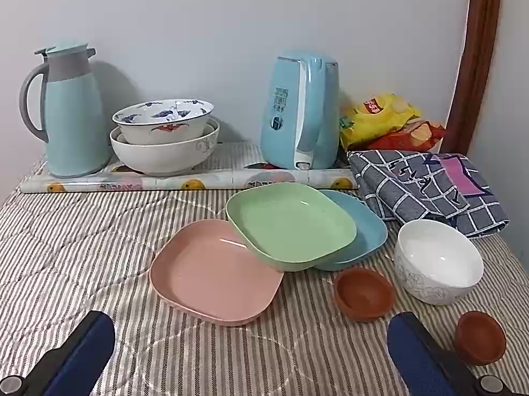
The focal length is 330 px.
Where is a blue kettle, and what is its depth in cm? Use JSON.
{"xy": [303, 111], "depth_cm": 50.2}
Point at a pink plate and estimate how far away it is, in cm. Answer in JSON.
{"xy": [212, 274], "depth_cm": 38.3}
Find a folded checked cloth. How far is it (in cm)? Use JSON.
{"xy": [426, 189], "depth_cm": 49.8}
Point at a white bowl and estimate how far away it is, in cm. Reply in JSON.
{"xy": [440, 261], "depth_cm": 38.8}
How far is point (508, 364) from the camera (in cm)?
27.8
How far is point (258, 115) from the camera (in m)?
0.67
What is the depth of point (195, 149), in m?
0.50
